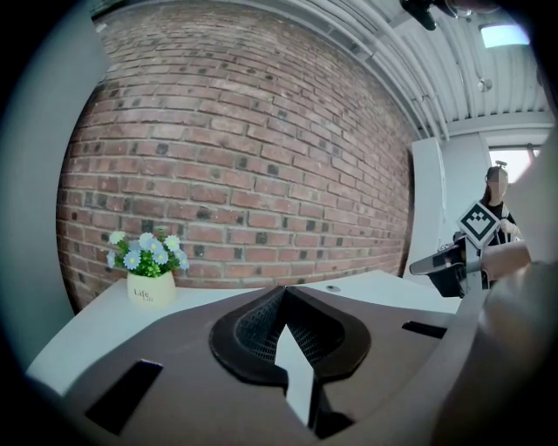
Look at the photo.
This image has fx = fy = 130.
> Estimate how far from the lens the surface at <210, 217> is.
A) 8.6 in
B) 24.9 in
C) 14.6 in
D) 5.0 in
C) 14.6 in
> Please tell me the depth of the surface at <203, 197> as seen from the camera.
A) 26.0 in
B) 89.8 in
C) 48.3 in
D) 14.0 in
D) 14.0 in
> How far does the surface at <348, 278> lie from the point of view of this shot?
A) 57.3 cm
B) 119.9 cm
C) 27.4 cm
A) 57.3 cm
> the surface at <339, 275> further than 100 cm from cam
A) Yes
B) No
B) No
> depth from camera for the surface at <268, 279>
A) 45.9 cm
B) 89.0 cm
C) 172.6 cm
A) 45.9 cm
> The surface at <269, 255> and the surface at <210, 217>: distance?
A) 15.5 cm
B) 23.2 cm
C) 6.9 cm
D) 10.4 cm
B) 23.2 cm
